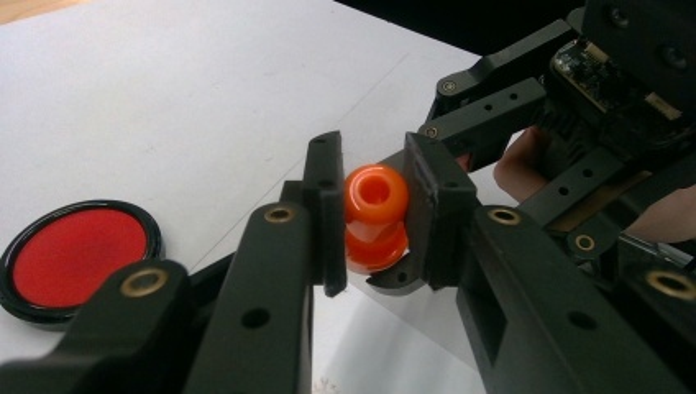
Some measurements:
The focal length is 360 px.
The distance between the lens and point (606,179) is 11.3 cm.
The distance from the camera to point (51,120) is 24.4 cm.
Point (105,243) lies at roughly 18.0 cm from the camera.
